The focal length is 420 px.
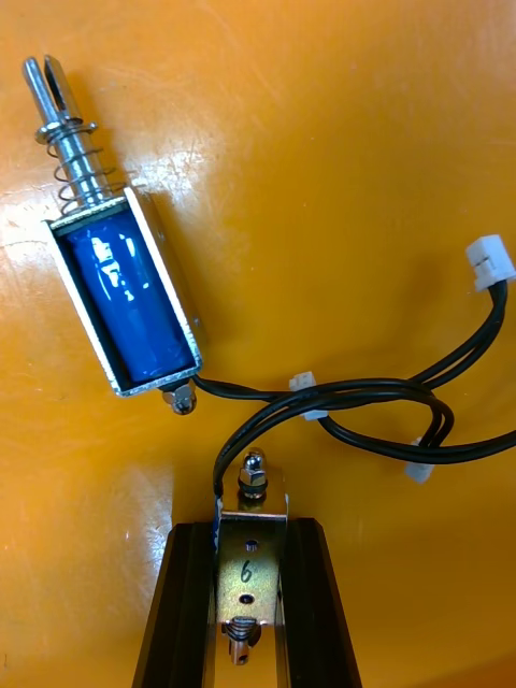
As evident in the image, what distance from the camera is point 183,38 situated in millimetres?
68

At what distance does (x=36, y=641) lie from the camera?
0.351 feet

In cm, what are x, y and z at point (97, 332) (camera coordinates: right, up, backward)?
(-2.3, 0.0, -6.6)

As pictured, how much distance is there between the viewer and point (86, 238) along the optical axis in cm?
6.3

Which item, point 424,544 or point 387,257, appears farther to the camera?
point 424,544

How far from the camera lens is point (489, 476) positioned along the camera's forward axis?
3.82 inches

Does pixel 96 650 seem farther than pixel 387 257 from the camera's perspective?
Yes

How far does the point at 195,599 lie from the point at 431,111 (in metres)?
0.10

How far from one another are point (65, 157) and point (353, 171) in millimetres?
48

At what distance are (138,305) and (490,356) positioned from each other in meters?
0.07

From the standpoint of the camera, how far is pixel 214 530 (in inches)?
3.55

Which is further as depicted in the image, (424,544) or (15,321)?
(424,544)

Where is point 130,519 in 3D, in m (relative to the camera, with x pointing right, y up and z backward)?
(-0.027, -0.043, -0.097)

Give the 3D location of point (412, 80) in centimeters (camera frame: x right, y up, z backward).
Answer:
(2.8, 4.3, -7.1)

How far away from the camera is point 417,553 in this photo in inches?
4.07

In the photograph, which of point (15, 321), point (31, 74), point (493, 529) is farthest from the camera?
point (493, 529)

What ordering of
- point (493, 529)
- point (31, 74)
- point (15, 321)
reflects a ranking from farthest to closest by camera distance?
point (493, 529) > point (15, 321) > point (31, 74)

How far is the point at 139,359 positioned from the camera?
2.68 inches

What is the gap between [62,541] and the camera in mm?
97

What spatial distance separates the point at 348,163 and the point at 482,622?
0.12 m

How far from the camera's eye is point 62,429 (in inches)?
3.48

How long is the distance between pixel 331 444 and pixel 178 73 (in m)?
0.08

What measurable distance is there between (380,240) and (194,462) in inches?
2.37
